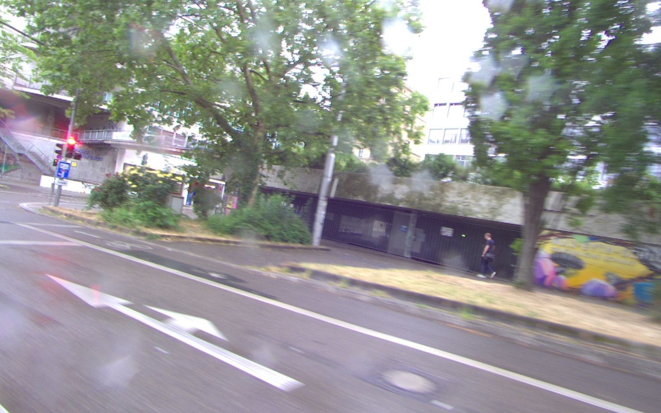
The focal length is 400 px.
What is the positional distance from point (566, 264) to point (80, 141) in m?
44.7

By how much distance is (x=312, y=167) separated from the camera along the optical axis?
86.9 feet

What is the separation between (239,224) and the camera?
629 inches

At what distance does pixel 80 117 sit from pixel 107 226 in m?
7.99

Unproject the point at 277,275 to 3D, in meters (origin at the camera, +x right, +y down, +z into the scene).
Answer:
(-1.19, 1.51, 8.99)

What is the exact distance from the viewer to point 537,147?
26.7 feet

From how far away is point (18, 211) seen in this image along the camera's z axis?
1593 centimetres

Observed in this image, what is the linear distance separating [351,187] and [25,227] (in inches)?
606

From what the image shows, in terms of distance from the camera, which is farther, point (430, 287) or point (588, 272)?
point (588, 272)

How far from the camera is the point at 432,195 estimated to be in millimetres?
19762

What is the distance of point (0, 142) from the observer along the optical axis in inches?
1667

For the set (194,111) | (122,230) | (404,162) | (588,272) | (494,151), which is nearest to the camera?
(494,151)

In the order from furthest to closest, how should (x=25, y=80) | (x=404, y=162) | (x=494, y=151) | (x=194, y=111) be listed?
(x=25, y=80)
(x=194, y=111)
(x=404, y=162)
(x=494, y=151)

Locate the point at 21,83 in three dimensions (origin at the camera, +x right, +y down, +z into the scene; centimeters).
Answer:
(-3026, -1157, 4112)

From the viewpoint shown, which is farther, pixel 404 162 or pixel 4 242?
pixel 404 162

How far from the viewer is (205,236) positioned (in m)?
14.8

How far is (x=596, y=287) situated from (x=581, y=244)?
1.64m

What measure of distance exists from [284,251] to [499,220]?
9.46 metres

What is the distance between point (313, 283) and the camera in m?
8.45

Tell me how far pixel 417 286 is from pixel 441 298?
1048mm

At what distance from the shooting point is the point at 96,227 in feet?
46.0

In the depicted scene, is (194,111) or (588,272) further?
(194,111)

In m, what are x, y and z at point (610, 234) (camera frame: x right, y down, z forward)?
(10.51, 0.99, 14.49)
